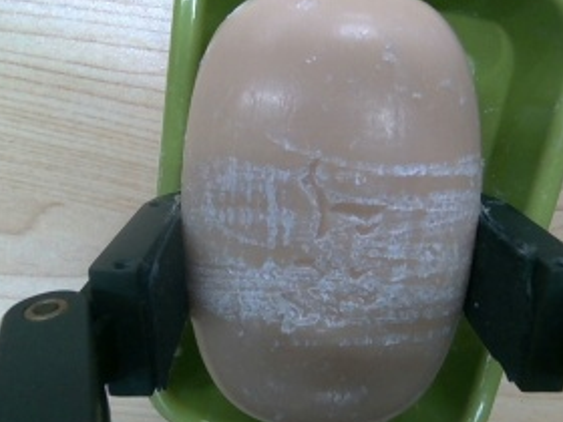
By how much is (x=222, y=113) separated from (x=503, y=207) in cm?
6.5

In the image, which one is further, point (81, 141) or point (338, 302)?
point (81, 141)

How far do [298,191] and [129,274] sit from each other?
0.03 meters

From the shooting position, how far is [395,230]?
71 mm

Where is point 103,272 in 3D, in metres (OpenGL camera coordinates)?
(-0.026, -0.009, -0.065)

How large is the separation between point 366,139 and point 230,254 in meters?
0.03

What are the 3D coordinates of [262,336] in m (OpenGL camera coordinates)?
(-0.003, -0.022, -0.077)

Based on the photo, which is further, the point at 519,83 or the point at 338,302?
the point at 519,83

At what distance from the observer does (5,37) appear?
5.10 inches

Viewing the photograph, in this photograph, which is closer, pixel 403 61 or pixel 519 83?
pixel 403 61

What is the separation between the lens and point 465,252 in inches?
3.07

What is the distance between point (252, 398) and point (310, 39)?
63 mm

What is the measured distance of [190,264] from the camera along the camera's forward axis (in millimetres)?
82

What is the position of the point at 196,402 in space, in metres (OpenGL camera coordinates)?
(-0.022, -0.050, -0.116)

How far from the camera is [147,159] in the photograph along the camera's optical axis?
13.6 cm

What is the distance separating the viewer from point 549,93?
92 mm

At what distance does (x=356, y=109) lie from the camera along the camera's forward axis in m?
0.07

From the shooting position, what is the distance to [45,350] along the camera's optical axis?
0.190 feet

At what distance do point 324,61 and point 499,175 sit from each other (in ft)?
0.23

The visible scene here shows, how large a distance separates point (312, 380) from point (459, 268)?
0.03 meters

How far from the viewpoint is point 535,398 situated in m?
0.15

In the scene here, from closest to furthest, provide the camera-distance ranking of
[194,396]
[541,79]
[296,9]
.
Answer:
[296,9]
[541,79]
[194,396]

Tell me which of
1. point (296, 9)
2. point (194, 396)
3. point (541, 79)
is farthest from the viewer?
point (194, 396)
